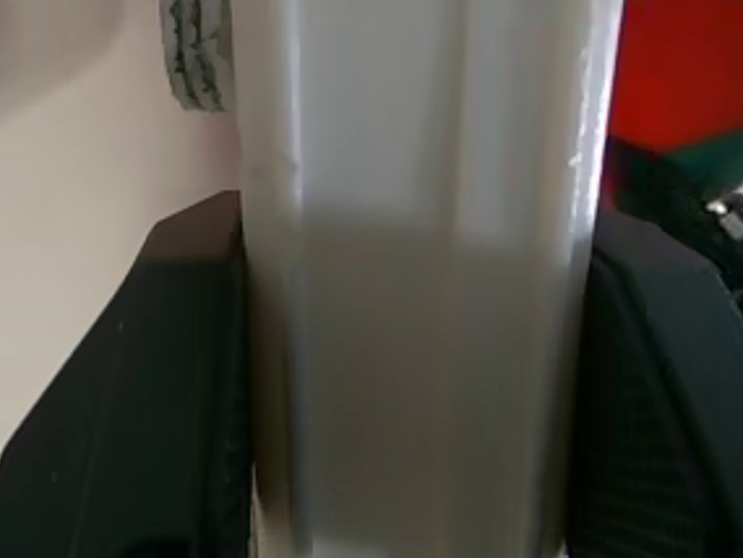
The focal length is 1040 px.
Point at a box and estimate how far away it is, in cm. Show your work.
Position in the image: (421, 176)
Edges: (248, 253), (584, 265)
Size in the image = sqrt((584 - 248)**2 + (265 - 253)**2) = 336 px
Real size ~ 2.4 cm
Depth = focal length * real size / size in the image = 1040 * 2.4 / 336 = 7.4 cm
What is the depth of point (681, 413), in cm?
6.3
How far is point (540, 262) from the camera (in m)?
0.074
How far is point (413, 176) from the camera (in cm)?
7.4
